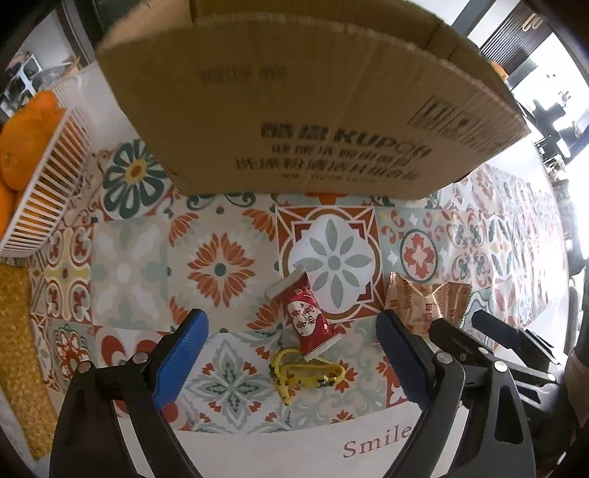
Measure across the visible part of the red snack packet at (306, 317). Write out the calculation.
Physical size: about 6.3 cm
Edges: (283, 279), (325, 350)
Size in the image = sqrt((325 - 283)^2 + (350 - 279)^2) = 82 px
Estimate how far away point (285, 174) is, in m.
0.152
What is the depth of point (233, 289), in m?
0.170
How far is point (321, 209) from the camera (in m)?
0.191
